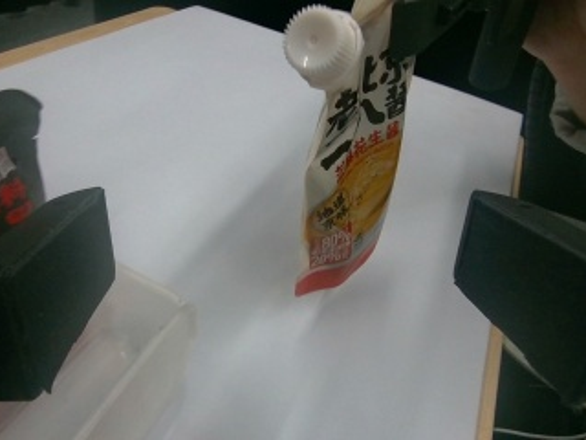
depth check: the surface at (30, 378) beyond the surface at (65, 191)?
no
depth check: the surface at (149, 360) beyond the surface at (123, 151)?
no
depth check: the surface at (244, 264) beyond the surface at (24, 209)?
yes
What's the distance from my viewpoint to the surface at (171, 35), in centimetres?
52.6
